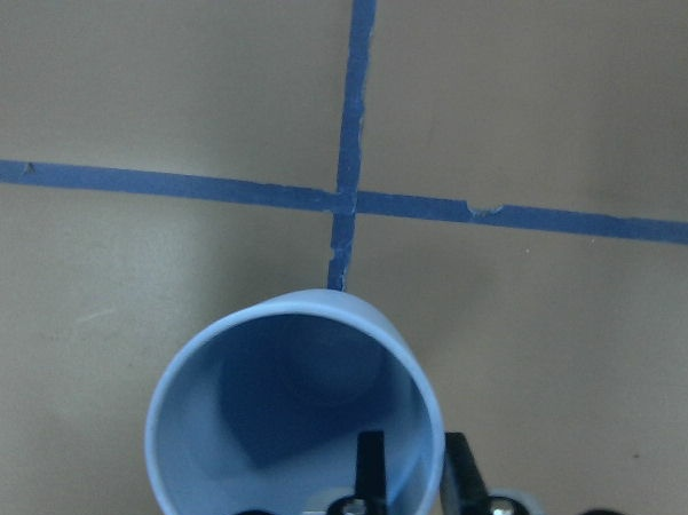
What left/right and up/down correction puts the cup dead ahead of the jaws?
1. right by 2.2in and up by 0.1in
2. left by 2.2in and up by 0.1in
2
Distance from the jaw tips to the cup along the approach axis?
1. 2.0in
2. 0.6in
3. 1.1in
1
